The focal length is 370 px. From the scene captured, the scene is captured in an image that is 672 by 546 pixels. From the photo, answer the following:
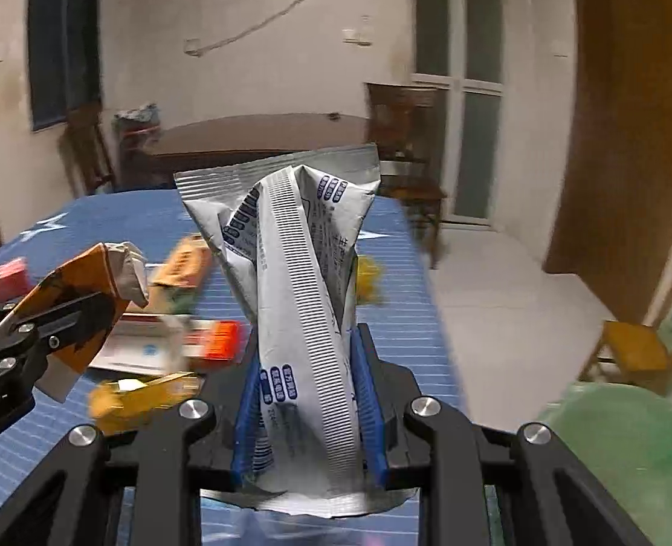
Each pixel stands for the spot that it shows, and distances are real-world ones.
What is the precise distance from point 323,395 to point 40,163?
202.4 centimetres

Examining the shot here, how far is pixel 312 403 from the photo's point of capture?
0.329 ft

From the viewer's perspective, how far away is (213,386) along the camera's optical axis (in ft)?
0.290

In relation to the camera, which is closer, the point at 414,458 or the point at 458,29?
the point at 414,458

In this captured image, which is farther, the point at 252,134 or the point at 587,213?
the point at 587,213

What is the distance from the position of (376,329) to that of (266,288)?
11.41 inches

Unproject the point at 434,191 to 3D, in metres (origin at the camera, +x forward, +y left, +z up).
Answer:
(1.882, -0.521, 0.423)

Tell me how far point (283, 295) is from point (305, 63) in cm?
225.1

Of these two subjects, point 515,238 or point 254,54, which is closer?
point 254,54

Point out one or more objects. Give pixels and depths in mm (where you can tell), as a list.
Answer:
- wooden stool [634,346]
- wrapper [66,292]: 134 mm
- green plastic bag [646,479]

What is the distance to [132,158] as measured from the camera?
6.545 feet

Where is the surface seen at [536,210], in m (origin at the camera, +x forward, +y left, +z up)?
(2.042, -1.247, 0.368)

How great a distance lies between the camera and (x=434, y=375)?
12.95 inches

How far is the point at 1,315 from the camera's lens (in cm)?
11.7

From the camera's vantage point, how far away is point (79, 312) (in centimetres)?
13.1

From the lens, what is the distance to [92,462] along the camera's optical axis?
0.054 metres

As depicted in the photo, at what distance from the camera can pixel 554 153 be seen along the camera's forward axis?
1.768m

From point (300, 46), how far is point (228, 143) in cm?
111.2
